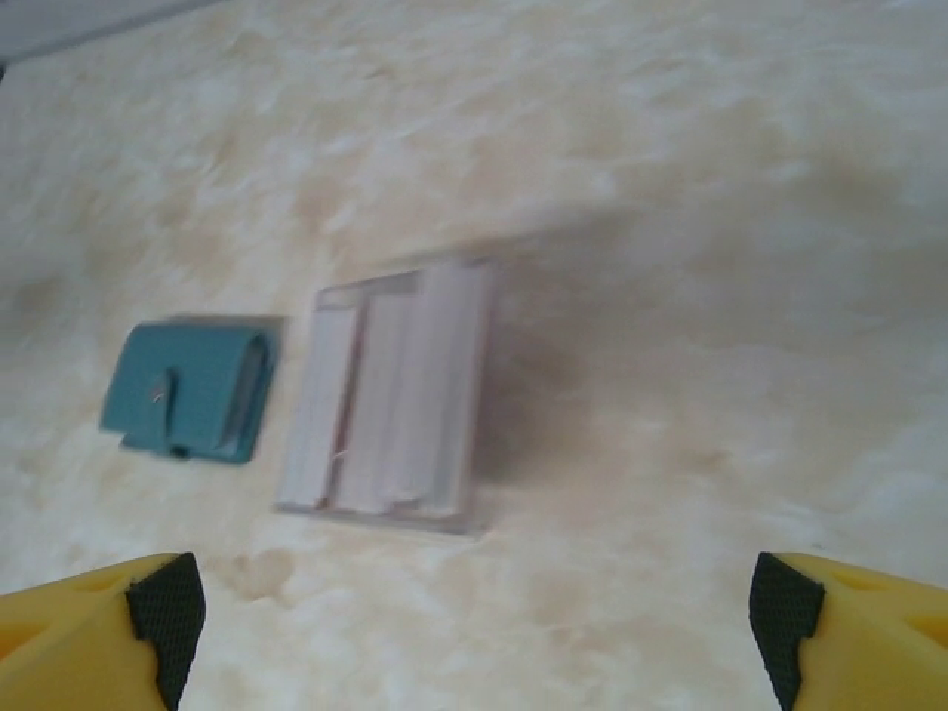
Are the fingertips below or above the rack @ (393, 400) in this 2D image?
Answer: Below
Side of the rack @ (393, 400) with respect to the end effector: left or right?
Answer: Left
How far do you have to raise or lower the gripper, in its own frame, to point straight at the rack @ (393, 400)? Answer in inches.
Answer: 1.2 in down
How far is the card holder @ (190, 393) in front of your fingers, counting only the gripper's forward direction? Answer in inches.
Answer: About 8.3 in
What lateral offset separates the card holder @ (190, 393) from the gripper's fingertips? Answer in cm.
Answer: 15.5 cm to the left
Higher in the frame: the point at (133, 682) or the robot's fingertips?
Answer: The robot's fingertips
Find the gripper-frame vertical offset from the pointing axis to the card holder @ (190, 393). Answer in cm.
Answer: 8.1 cm down
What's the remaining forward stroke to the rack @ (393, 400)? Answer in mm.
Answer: About 112 mm
